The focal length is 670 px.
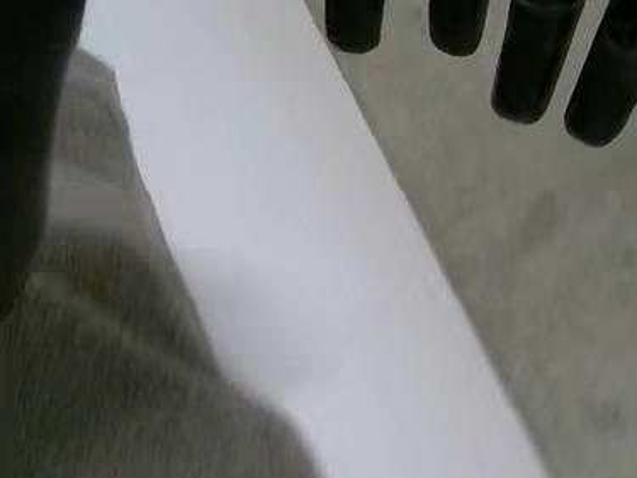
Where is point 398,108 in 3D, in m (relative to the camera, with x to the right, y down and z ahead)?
(0.081, -0.133, 0.685)

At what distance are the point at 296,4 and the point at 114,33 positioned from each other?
1.110 ft

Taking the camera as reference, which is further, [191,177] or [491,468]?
[491,468]

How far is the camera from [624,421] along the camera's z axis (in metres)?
0.557

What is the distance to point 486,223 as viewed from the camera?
630 mm

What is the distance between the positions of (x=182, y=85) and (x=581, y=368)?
40.7 cm

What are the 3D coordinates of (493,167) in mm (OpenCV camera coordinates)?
(165, -67, 629)

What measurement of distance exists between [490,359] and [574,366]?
76 mm

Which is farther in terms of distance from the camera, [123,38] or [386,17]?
[386,17]

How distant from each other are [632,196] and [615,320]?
107 millimetres

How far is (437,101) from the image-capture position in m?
0.662

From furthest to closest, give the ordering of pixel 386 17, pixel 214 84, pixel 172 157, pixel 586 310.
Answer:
1. pixel 386 17
2. pixel 586 310
3. pixel 214 84
4. pixel 172 157

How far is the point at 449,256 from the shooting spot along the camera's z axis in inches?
25.49

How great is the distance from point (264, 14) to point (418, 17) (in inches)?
6.16

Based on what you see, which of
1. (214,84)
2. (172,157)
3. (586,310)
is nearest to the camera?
(172,157)

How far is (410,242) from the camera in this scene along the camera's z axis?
0.619 metres

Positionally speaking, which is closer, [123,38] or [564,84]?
[123,38]

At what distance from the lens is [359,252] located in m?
0.525

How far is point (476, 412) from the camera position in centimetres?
54.2

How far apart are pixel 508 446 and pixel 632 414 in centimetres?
10.9

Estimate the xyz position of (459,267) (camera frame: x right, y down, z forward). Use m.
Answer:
(0.136, 0.028, 0.642)

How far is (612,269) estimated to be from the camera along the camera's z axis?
0.568 m

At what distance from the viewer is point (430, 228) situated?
65.8 centimetres
